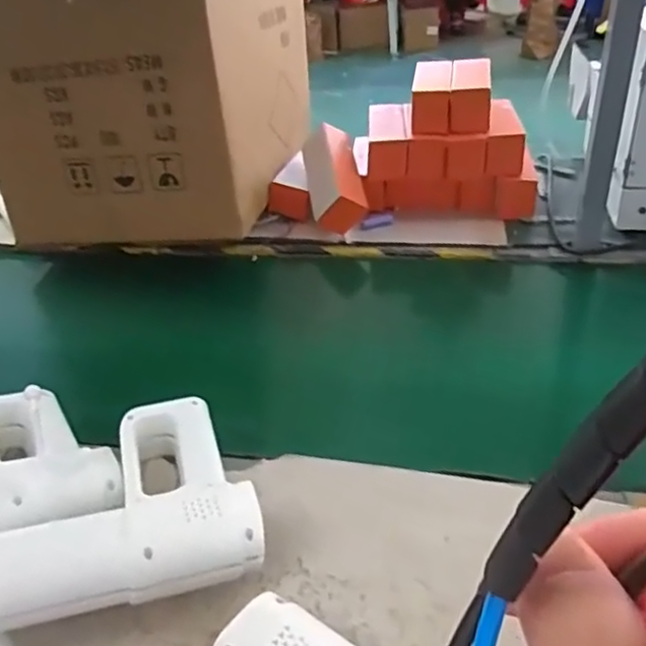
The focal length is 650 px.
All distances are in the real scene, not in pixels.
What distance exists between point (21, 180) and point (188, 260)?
0.898 feet

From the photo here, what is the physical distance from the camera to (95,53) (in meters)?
0.827

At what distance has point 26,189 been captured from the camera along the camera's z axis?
941 mm

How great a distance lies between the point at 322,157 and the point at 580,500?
906 mm

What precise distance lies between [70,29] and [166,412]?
0.533 meters

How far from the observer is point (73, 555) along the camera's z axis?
0.475 metres

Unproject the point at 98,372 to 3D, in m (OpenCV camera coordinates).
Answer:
(-0.354, 0.075, 1.015)

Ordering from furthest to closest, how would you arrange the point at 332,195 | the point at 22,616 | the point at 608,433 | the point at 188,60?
the point at 332,195 → the point at 188,60 → the point at 22,616 → the point at 608,433

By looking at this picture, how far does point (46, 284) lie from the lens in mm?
1036

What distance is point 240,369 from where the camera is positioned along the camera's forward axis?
100.2 cm

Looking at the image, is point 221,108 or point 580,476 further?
point 221,108

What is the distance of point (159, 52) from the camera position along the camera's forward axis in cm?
81.2

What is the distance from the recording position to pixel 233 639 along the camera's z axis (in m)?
0.448

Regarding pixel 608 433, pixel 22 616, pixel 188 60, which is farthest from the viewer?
pixel 188 60

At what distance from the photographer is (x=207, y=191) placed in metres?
0.890

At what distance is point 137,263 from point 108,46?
345mm

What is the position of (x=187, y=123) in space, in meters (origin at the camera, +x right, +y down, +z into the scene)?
(-0.182, -0.267, 0.846)

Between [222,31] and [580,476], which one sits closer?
[580,476]

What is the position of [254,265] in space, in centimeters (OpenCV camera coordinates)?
(-10.6, -9.0, 99.3)

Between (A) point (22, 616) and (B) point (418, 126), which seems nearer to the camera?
(A) point (22, 616)

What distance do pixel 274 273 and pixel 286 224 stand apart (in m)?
0.098

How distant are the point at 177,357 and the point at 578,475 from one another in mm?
935

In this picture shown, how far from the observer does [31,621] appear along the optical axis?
1.506 ft
